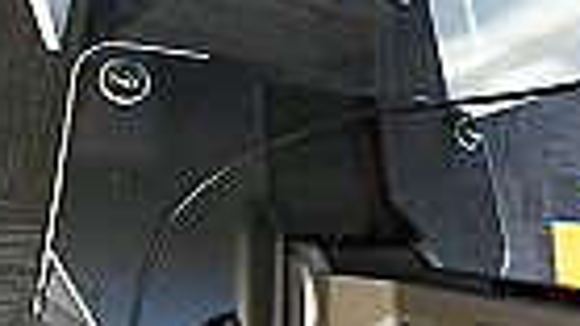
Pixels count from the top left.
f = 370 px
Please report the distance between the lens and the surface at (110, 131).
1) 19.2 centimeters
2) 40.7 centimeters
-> 2) 40.7 centimeters
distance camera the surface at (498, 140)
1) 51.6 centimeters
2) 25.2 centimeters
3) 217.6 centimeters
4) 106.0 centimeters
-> 4) 106.0 centimeters
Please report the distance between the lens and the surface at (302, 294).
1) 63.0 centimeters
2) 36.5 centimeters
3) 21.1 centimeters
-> 2) 36.5 centimeters
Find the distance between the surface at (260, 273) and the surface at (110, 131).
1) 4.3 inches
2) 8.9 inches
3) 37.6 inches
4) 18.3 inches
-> 2) 8.9 inches
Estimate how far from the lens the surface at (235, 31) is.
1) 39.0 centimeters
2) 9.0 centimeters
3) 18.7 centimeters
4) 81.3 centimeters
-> 4) 81.3 centimeters
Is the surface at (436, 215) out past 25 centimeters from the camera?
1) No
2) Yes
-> 2) Yes
